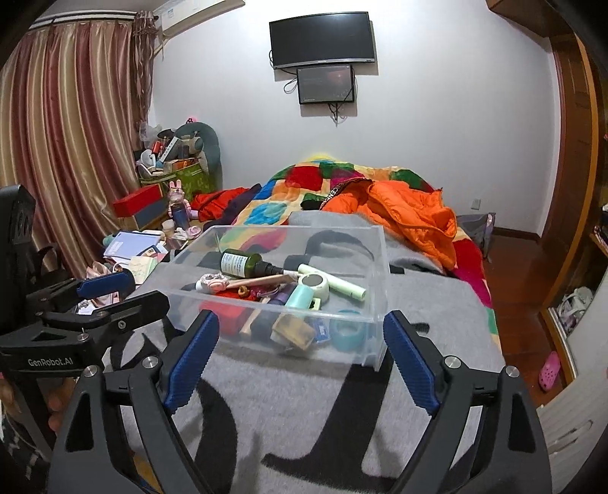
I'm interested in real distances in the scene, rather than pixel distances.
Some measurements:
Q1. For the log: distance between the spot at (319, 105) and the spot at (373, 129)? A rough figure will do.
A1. 0.4 m

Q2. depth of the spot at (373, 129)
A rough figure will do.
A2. 1.5 m

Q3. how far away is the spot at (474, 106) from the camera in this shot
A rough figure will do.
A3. 1.1 m

